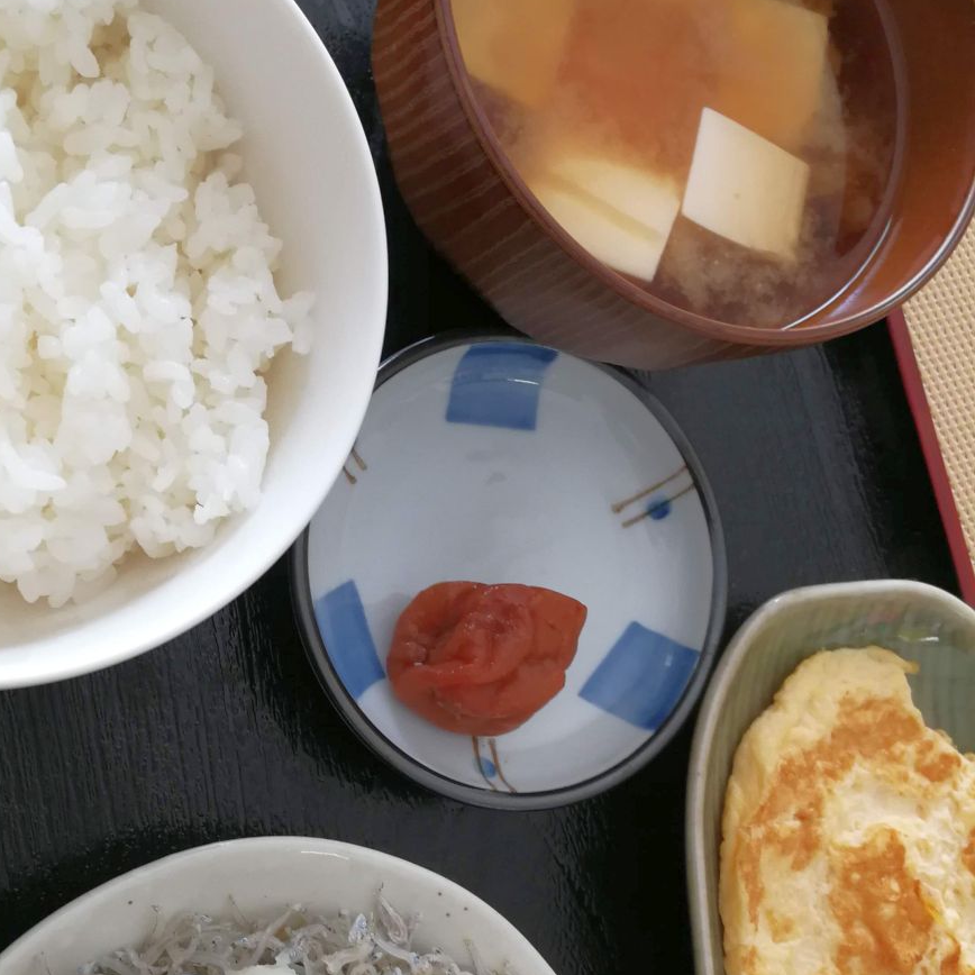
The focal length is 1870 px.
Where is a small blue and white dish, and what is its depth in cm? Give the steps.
Location: (519, 522)
Edge pixels: (450, 339), (591, 792)
Size in the image = √((591 - 450)² + (792 - 339)²) = 474 px
True size ≈ 9.2 cm
Distance = focal length · true size / size in the image = 1870 · 9.2 / 474 = 36.3 cm
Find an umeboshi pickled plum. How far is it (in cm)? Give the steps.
Location: (483, 654)
Edge pixels: (390, 677), (585, 619)
Size in the image = √((585 - 390)² + (677 - 619)²) = 203 px
True size ≈ 3.8 cm
Distance = focal length · true size / size in the image = 1870 · 3.8 / 203 = 35.0 cm
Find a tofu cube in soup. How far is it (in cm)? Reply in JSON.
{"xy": [510, 7], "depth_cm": 33.0}
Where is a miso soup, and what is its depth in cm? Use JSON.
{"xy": [675, 58], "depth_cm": 34.0}
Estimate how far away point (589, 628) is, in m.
0.365
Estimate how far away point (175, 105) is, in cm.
29.4
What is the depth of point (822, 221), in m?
0.343
